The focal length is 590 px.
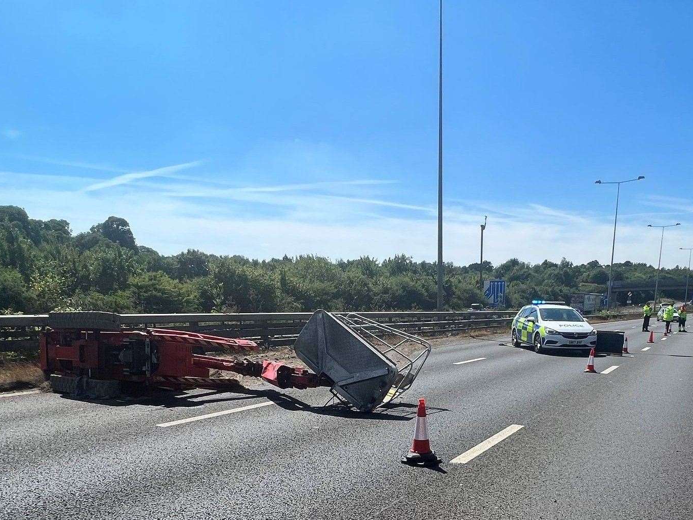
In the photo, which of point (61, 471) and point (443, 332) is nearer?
point (61, 471)

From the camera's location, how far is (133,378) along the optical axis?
29.1 feet

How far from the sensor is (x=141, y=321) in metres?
12.1

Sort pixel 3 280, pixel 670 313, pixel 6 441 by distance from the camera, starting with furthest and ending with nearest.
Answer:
pixel 670 313
pixel 3 280
pixel 6 441

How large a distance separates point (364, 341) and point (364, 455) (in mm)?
2443

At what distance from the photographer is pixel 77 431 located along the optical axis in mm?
6783

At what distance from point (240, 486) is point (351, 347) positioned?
367 centimetres

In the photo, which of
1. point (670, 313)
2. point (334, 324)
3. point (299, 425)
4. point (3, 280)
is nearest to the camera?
point (299, 425)

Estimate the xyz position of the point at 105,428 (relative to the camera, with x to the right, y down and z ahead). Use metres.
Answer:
(-2.80, 1.97, 6.92)

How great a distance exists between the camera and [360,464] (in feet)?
18.7

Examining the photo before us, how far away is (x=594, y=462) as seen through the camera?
238 inches

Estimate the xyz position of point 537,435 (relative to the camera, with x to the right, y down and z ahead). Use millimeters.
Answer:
(2303, 2119, 7169)

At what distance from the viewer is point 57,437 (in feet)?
21.2

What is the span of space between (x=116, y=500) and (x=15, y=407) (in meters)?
4.39

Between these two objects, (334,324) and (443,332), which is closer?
(334,324)

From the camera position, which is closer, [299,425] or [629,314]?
[299,425]

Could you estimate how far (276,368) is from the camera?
8929mm

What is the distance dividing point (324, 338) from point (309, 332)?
30 cm

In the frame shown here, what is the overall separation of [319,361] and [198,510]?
4392 millimetres

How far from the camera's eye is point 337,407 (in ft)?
28.5

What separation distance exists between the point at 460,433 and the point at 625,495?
7.65 ft

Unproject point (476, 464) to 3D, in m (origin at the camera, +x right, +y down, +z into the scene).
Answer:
(1.27, 2.00, 5.82)

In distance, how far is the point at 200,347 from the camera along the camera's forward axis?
9.26 meters
